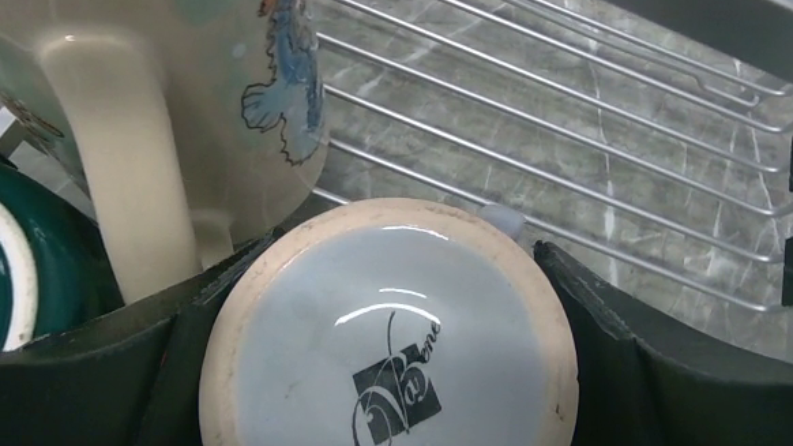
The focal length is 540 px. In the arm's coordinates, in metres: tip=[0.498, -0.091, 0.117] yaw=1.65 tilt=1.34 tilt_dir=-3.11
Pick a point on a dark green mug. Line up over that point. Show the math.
Dark green mug: pixel (59, 283)
Spot straight below the gripper: (412, 250)
Error right in the picture ≈ -0.075 m
Error up in the picture ≈ -0.022 m
Picture right, in the arm's axes = (cos(yaw), sin(yaw)) = (cos(1.65), sin(1.65)) = (-0.079, 0.997)
Picture up, in the arm's axes = (-sin(yaw), cos(yaw)) = (-0.997, -0.079)
Move = error right × picture right + error up × picture up = -0.075 × (-0.079, 0.997) + (-0.022) × (-0.997, -0.079) = (0.028, -0.073) m
Goal = tip + move = (0.498, -0.091) + (0.028, -0.073) = (0.526, -0.164) m
Length of the move = √(0.028² + (-0.073)²) = 0.078 m
Lined up before the move (within 0.02 m)? 0.078 ≥ 0.02, so no
